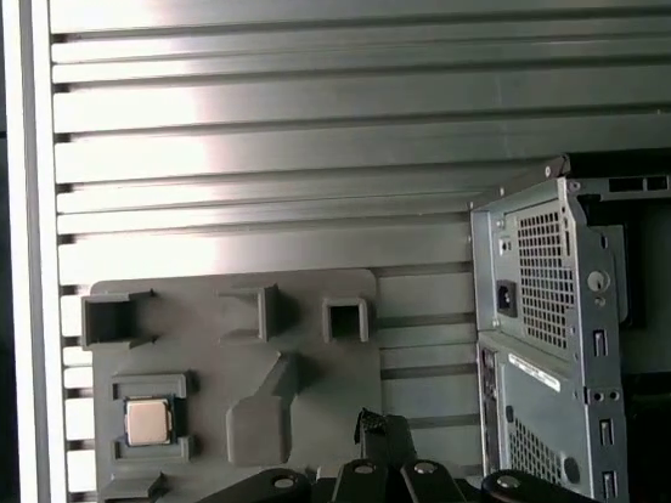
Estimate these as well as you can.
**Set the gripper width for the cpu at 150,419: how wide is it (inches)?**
1.3 inches

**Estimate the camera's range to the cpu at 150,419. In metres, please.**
0.350 metres

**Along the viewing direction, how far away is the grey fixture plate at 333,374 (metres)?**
0.368 metres

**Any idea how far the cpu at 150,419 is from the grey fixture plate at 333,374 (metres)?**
0.138 metres

